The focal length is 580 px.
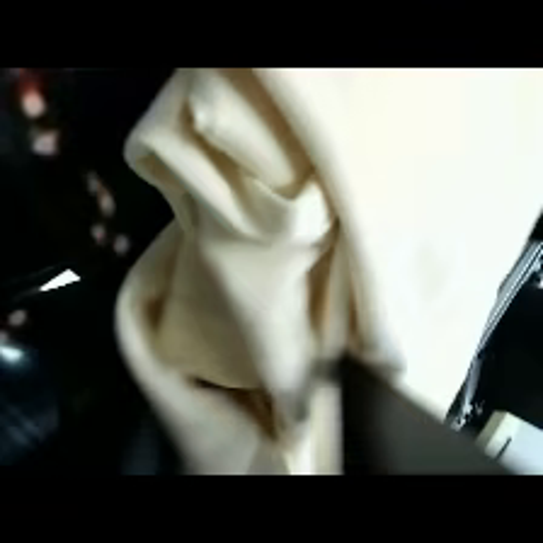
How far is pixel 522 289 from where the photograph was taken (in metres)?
0.528

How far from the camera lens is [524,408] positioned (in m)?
0.546

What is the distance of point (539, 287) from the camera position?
0.527 metres

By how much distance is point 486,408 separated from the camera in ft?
1.911

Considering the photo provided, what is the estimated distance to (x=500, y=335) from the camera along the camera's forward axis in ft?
1.731

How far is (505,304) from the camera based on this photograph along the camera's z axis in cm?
52.0

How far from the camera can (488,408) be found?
22.80 inches

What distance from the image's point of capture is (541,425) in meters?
0.538
